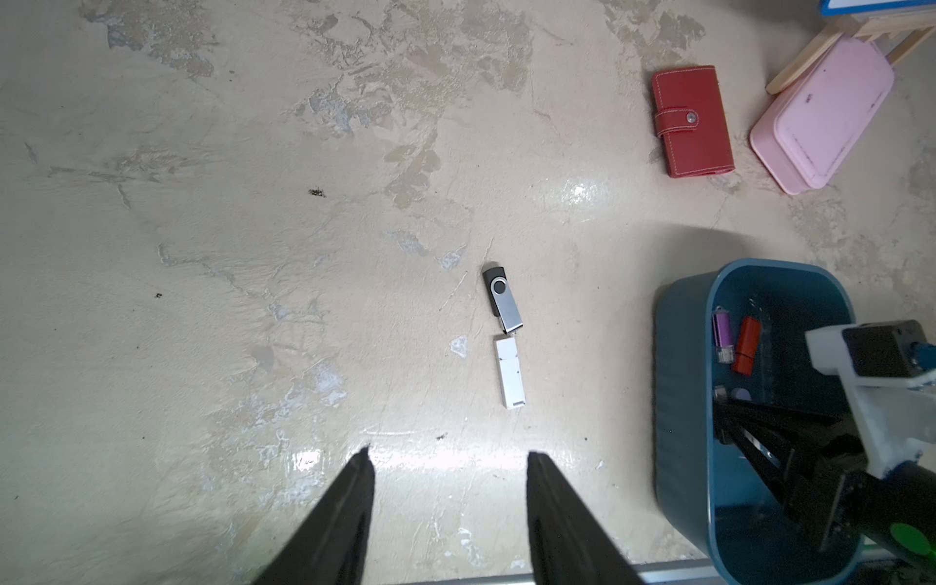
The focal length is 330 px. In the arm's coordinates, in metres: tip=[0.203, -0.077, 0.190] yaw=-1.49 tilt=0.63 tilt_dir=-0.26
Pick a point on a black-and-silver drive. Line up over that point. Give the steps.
Black-and-silver drive: pixel (500, 298)
Where the gripper would land: (407, 377)
Gap right in the image ≈ 0.077 m
Gap up in the image ≈ 0.062 m
Image right, in the arm's axes = (cos(yaw), sin(yaw)) = (cos(-1.49), sin(-1.49)) = (0.081, -0.997)
Image up, in the arm's axes = (-sin(yaw), cos(yaw)) = (0.997, 0.081)
Move = gap right × image right + gap up × image up = 0.077 × (0.081, -0.997) + 0.062 × (0.997, 0.081) = (0.068, -0.072) m
Goal = tip + move = (0.203, -0.077) + (0.068, -0.072) = (0.271, -0.149) m
Length of the move = √(0.068² + (-0.072)²) = 0.099 m
Lined up before the move (within 0.02 m)? 0.099 ≥ 0.02, so no
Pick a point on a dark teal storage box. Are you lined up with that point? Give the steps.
Dark teal storage box: pixel (678, 405)
Where the gripper would land: (407, 377)
Gap right in the image ≈ 0.228 m
Gap up in the image ≈ -0.024 m
Image right, in the arm's axes = (cos(yaw), sin(yaw)) = (cos(-1.49), sin(-1.49)) = (0.081, -0.997)
Image up, in the arm's axes = (-sin(yaw), cos(yaw)) = (0.997, 0.081)
Move = gap right × image right + gap up × image up = 0.228 × (0.081, -0.997) + (-0.024) × (0.997, 0.081) = (-0.005, -0.229) m
Goal = tip + move = (0.203, -0.077) + (-0.005, -0.229) = (0.198, -0.306) m
Length of the move = √((-0.005)² + (-0.229)²) = 0.229 m
Lined up (within 0.02 m)? 0.229 ≥ 0.02, so no
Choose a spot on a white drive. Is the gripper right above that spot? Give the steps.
White drive: pixel (510, 371)
Where the gripper would land: (407, 377)
Gap right in the image ≈ 0.087 m
Gap up in the image ≈ 0.003 m
Image right, in the arm's axes = (cos(yaw), sin(yaw)) = (cos(-1.49), sin(-1.49)) = (0.081, -0.997)
Image up, in the arm's axes = (-sin(yaw), cos(yaw)) = (0.997, 0.081)
Move = gap right × image right + gap up × image up = 0.087 × (0.081, -0.997) + 0.003 × (0.997, 0.081) = (0.010, -0.086) m
Goal = tip + move = (0.203, -0.077) + (0.010, -0.086) = (0.213, -0.163) m
Length of the move = √(0.010² + (-0.086)²) = 0.087 m
Lined up (within 0.02 m)? 0.087 ≥ 0.02, so no
